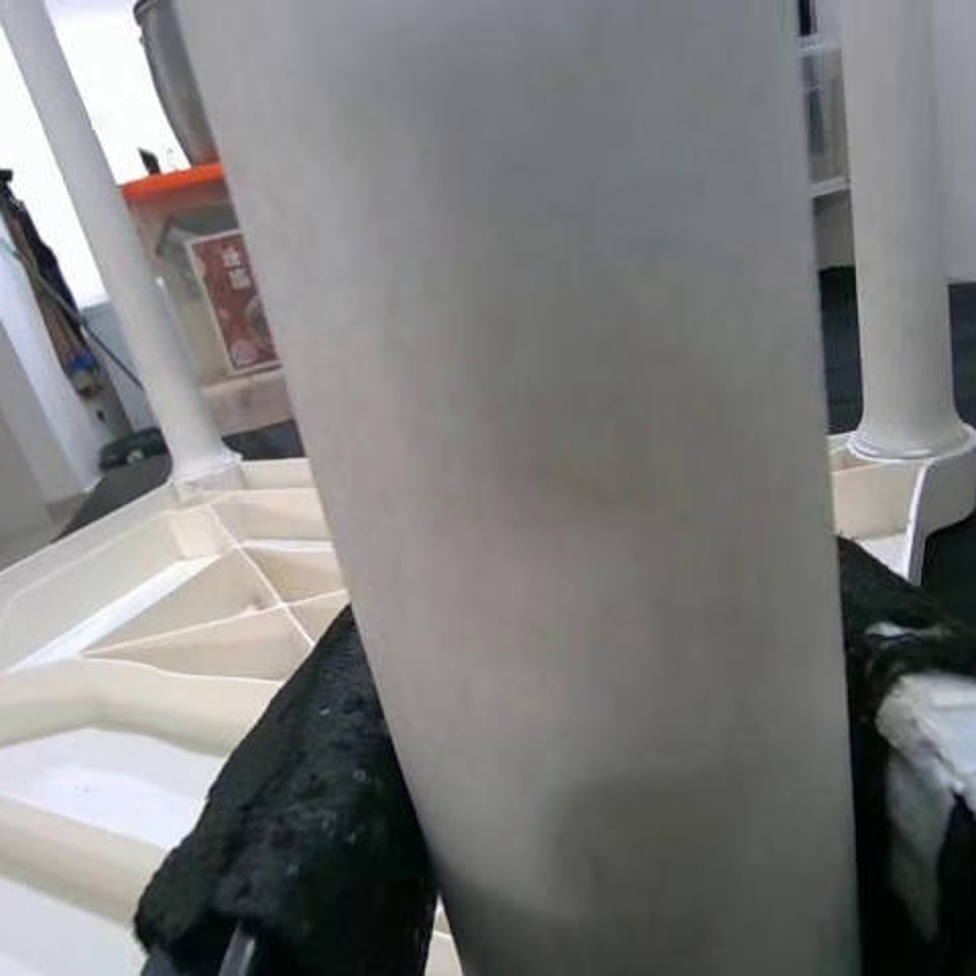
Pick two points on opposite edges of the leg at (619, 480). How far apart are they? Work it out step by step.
True size ≈ 3.5 cm
Opposite edges: (321, 501), (826, 466)
Apparent size = √((826 − 321)² + (501 − 466)²) = 506 px
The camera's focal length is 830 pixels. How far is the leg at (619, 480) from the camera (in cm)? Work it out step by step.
Distance from the camera = focal length × true size / apparent size = 830 × 3.5 / 506 = 5.7 cm
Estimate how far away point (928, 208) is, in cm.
30.7
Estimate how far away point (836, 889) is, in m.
0.061
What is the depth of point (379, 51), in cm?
5.3
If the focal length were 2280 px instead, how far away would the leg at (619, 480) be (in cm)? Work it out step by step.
Distance from the camera = focal length × true size / apparent size = 2280 × 3.5 / 506 = 15.8 cm
